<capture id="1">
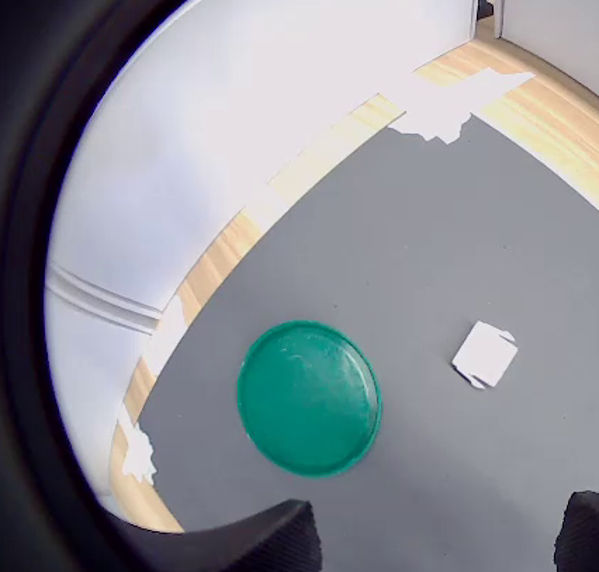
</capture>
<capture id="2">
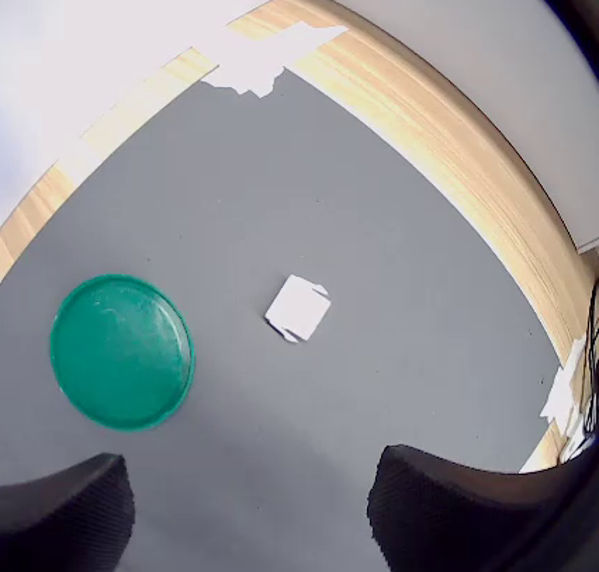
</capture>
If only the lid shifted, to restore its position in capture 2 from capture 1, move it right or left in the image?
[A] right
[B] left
B
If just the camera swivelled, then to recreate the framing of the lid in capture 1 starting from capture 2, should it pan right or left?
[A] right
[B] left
B
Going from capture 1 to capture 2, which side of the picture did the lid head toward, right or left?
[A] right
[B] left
B
